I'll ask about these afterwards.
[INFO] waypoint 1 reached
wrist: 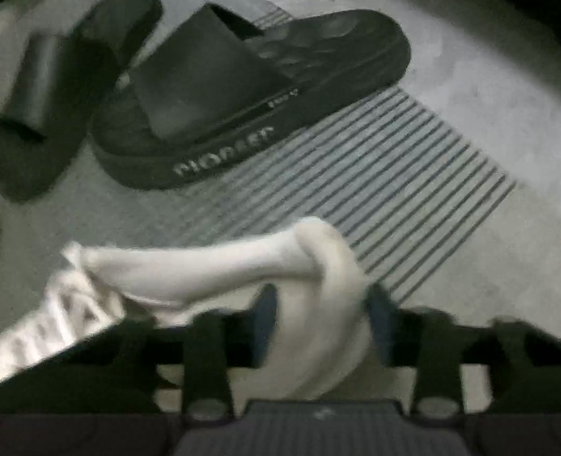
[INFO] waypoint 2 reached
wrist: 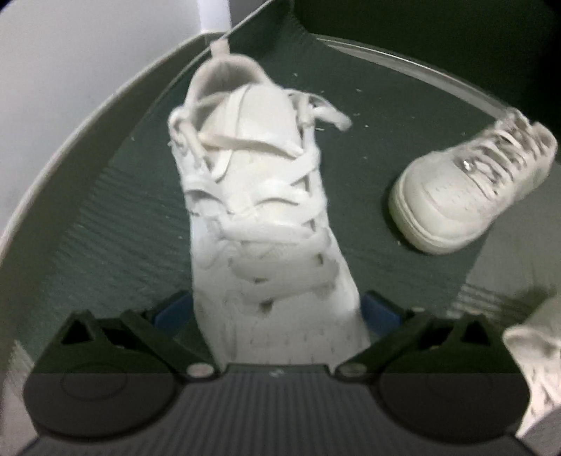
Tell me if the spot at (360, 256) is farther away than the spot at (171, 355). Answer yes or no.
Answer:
Yes
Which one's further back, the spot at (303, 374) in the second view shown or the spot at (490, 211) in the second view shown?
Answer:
spot at (490, 211) in the second view shown
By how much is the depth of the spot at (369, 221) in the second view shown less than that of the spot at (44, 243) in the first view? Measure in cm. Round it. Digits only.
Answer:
5
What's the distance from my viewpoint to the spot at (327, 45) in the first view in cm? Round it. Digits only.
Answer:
30
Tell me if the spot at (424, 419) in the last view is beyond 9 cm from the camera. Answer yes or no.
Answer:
No
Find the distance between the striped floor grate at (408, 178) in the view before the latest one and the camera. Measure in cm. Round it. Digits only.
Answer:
26
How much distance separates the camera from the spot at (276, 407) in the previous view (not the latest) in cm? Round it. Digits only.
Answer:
7
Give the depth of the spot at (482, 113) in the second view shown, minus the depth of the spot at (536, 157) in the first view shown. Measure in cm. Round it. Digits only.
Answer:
8
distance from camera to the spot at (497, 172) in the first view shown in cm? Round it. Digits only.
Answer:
25
